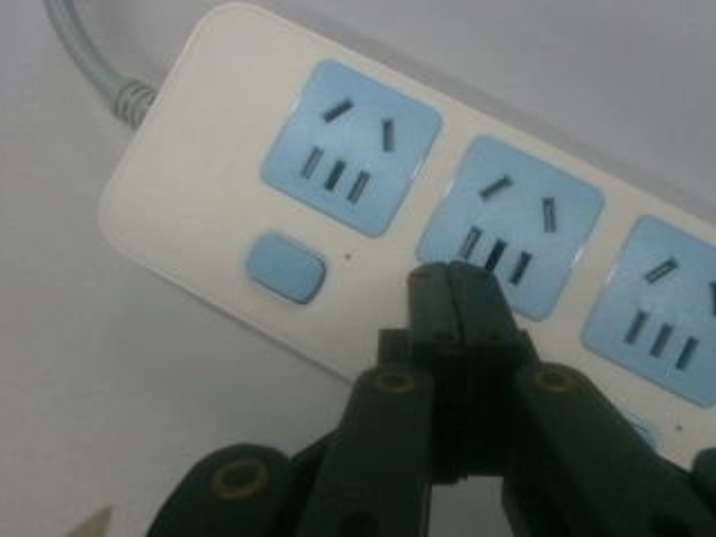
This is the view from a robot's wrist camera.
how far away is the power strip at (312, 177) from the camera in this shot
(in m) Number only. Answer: 0.115
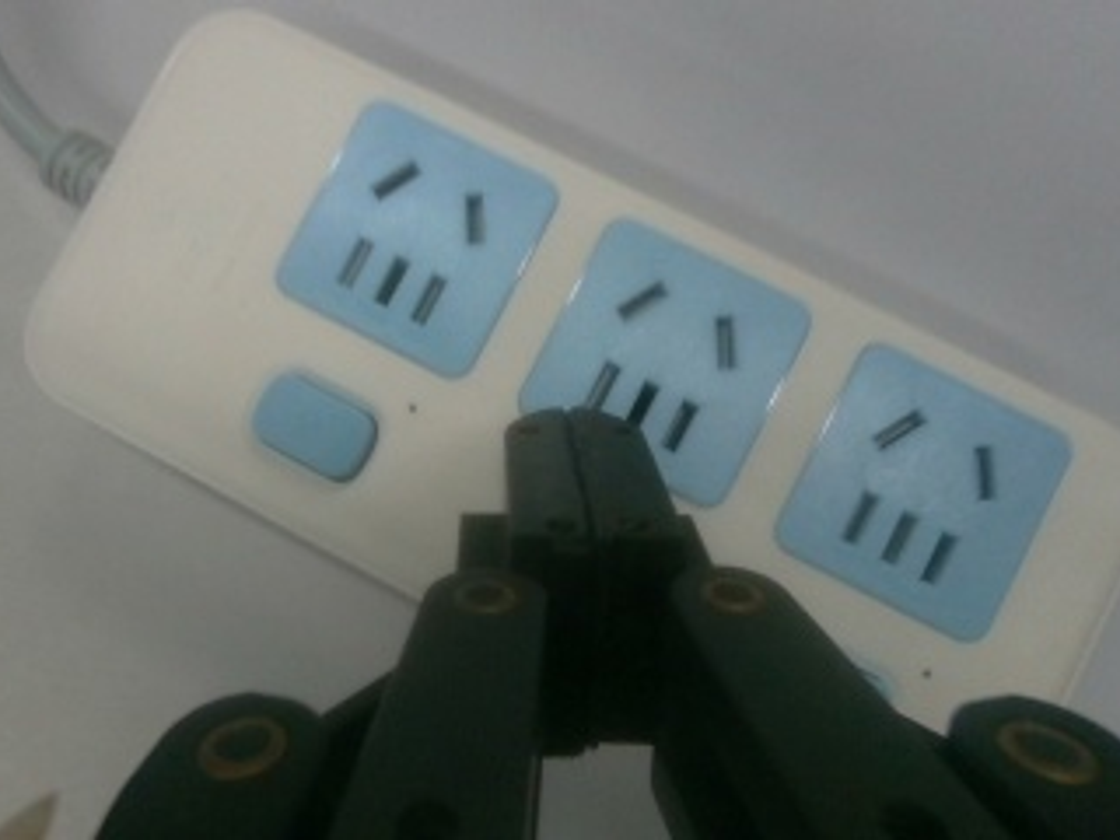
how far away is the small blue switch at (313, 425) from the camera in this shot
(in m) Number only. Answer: 0.114
